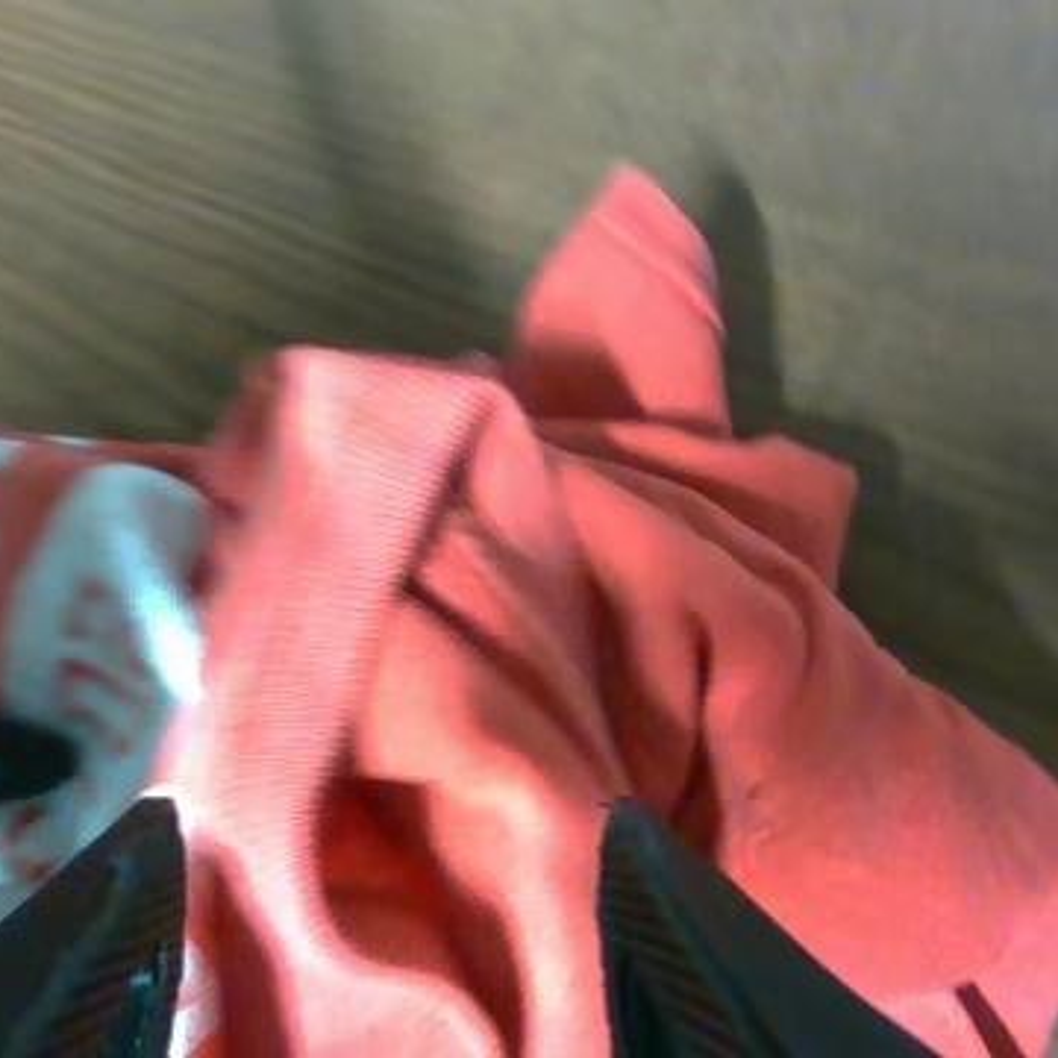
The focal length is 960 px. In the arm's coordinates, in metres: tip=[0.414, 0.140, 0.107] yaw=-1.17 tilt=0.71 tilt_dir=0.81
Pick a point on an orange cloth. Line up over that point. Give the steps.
Orange cloth: pixel (536, 633)
Spot straight below the gripper: (504, 826)
Error right in the picture ~ 0.006 m
Error up in the picture ~ 0.029 m
Picture right, in the arm's axes = (cos(yaw), sin(yaw)) = (cos(-1.17), sin(-1.17)) = (0.390, -0.921)
Picture up, in the arm's axes = (-sin(yaw), cos(yaw)) = (0.921, 0.390)
Move = error right * picture right + error up * picture up = 0.006 * (0.390, -0.921) + 0.029 * (0.921, 0.390) = (0.029, 0.006) m
Target = tip + move = (0.414, 0.140) + (0.029, 0.006) = (0.443, 0.146) m
Distance to move = sqrt(0.029**2 + 0.006**2) = 0.030 m
Lined up already (within 0.02 m)? 0.030 >= 0.02, so no
